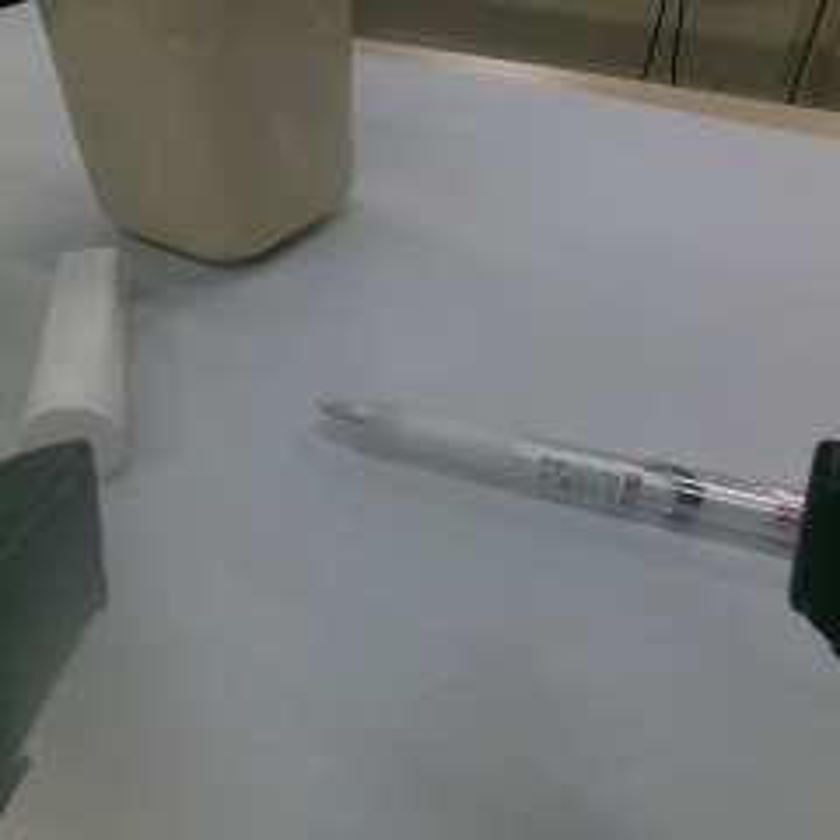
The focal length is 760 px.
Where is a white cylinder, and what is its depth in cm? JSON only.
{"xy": [75, 393], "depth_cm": 18.0}
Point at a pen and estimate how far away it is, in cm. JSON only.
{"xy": [607, 481], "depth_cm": 17.7}
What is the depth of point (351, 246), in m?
0.278
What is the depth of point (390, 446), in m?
0.194
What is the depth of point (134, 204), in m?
0.265
